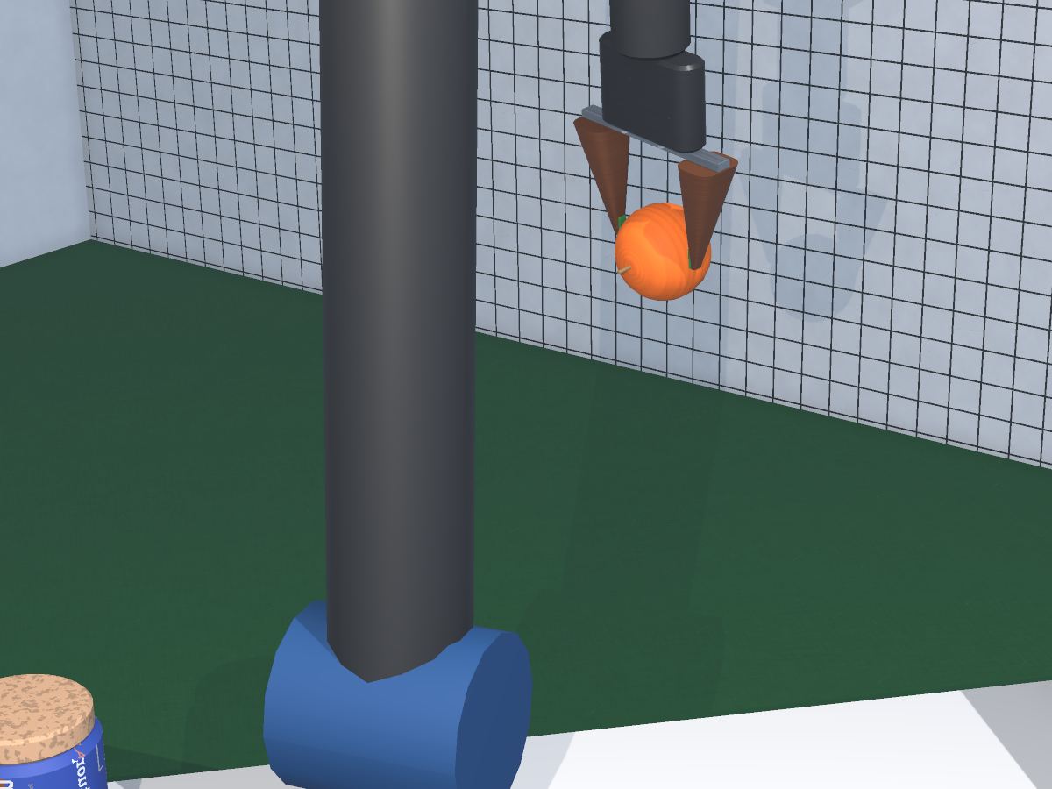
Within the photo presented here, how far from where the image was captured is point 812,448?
3.635 m

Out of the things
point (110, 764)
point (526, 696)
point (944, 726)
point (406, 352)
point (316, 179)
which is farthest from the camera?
point (316, 179)

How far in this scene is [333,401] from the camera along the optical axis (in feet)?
3.569

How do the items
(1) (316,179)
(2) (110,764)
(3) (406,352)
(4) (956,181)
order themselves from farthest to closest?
(1) (316,179), (4) (956,181), (2) (110,764), (3) (406,352)

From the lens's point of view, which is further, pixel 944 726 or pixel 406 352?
pixel 944 726

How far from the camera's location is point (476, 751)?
43.99 inches

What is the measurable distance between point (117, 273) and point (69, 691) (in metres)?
3.456

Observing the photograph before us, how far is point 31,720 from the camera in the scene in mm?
1193

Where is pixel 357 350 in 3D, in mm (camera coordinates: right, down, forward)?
(-81, -21, 1068)

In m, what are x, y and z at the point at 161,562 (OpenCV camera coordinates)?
(-0.537, 0.247, 3.265)

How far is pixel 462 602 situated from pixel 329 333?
154mm

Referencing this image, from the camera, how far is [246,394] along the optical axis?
154.38 inches

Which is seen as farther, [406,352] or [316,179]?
[316,179]

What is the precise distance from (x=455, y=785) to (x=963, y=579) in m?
2.169

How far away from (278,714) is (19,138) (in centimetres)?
368.9

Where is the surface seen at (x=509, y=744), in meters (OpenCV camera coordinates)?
(-0.008, 0.183, 1.160)

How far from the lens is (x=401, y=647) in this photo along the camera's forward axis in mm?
1106

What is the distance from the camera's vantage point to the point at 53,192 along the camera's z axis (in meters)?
4.733

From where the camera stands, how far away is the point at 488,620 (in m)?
3.067

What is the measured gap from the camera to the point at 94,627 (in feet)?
10.068

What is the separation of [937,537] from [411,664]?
7.507ft

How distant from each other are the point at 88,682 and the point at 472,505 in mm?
1911
